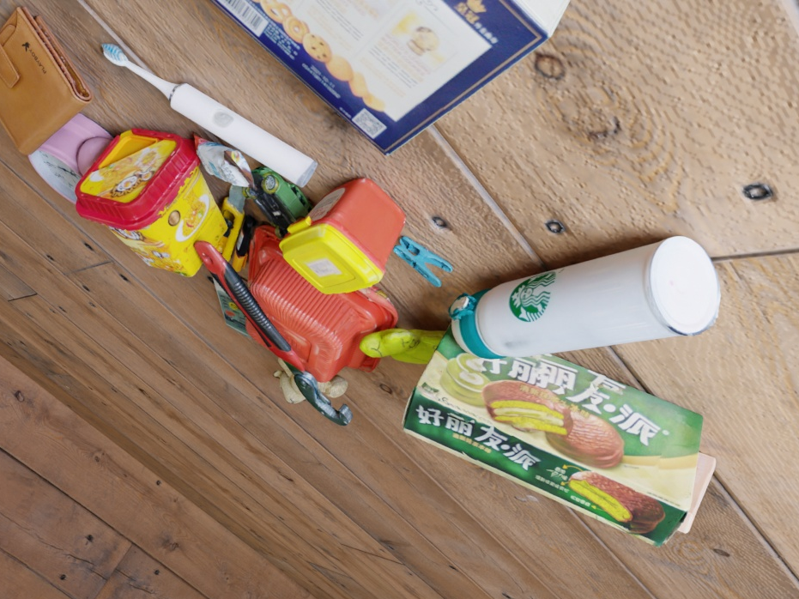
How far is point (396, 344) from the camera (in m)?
0.796
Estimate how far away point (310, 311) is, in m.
0.834
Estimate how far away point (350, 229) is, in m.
0.646
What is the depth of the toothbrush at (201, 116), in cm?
70.0
